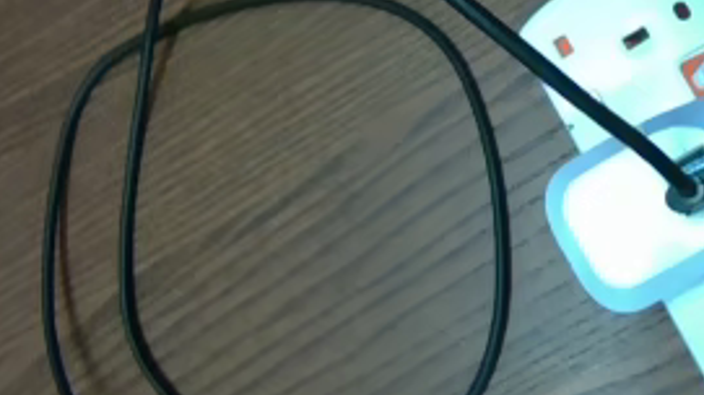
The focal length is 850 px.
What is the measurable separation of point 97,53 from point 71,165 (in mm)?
51

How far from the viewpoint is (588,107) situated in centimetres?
19.4

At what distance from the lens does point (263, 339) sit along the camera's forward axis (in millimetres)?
358

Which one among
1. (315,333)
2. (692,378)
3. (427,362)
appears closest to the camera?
(692,378)

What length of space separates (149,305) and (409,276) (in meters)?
0.121

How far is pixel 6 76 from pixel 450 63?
8.60 inches

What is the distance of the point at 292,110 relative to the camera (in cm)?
35.8

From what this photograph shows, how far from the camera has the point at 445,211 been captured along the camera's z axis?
0.325m

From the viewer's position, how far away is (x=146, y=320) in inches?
15.13

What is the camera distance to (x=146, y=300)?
0.385 m

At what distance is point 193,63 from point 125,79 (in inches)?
1.36

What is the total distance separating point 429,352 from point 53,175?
0.631 feet

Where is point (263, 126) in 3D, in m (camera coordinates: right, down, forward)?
(-0.034, -0.029, 0.363)

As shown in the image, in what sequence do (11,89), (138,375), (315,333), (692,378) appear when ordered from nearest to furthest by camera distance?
(692,378) < (315,333) < (138,375) < (11,89)

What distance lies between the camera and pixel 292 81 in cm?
35.8

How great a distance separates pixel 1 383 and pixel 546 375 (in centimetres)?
25.6

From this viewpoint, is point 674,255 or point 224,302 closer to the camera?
point 674,255

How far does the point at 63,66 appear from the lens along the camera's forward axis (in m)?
0.411

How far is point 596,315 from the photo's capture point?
11.67 inches

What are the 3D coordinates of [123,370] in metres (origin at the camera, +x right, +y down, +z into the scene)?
(-0.096, 0.075, 0.389)

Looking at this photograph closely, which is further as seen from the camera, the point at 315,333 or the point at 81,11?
the point at 81,11

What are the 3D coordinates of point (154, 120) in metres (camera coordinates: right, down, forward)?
(-0.082, -0.033, 0.388)

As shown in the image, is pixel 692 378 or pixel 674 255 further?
pixel 692 378
